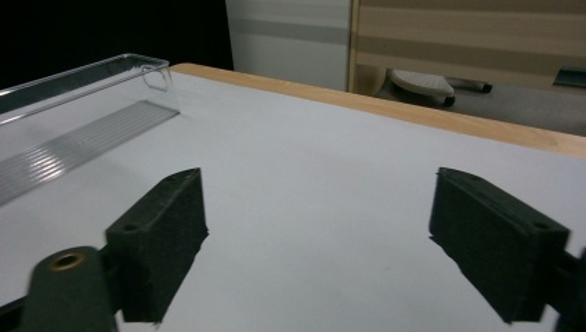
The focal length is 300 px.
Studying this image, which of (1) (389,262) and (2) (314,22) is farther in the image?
(2) (314,22)

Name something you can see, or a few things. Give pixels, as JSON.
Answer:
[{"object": "clear tray", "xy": [84, 104]}]

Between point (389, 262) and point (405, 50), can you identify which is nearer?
point (389, 262)

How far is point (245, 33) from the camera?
169.0cm

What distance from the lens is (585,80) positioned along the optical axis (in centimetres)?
108.3

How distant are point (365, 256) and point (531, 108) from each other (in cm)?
202.1

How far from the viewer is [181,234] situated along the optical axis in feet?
0.269

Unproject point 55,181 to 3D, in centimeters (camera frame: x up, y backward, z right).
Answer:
(-1.7, -31.7, -25.1)

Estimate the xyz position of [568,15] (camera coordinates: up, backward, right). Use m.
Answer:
(0.502, -1.005, 0.927)

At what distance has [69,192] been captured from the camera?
0.986 feet

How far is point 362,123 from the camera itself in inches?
15.14

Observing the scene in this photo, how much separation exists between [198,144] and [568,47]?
1342 mm

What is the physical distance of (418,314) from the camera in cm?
18.9

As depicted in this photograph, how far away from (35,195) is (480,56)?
1.444 m

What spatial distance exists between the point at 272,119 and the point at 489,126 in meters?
0.295

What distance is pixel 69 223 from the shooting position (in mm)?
265

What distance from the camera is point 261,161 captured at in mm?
330

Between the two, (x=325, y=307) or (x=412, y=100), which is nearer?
(x=325, y=307)
